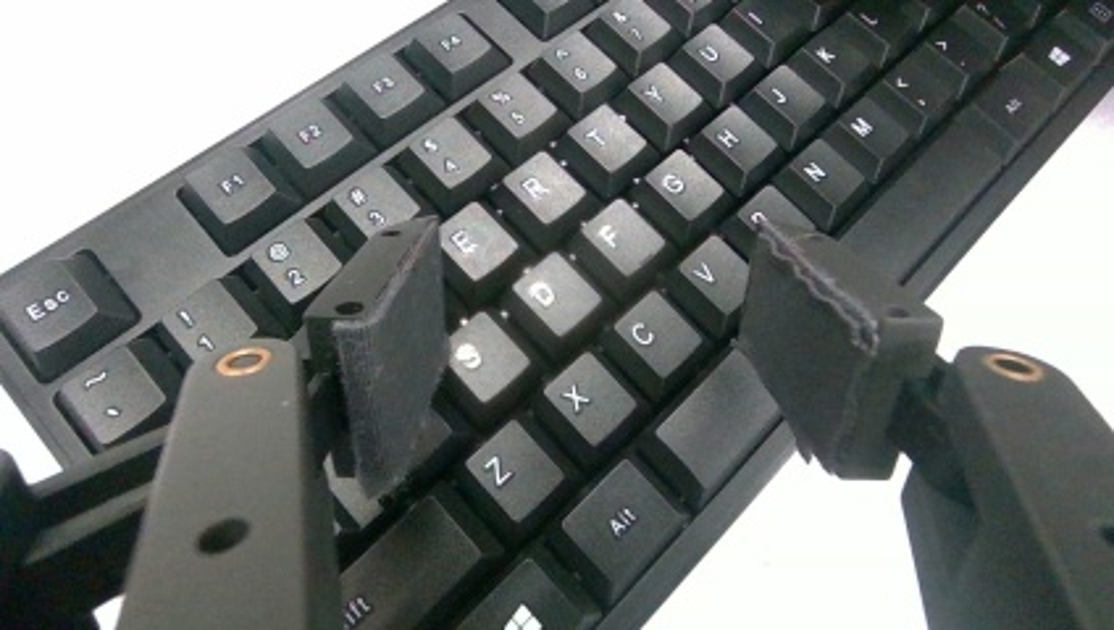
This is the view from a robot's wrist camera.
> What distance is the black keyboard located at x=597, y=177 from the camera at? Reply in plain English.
Estimated at 12 cm.
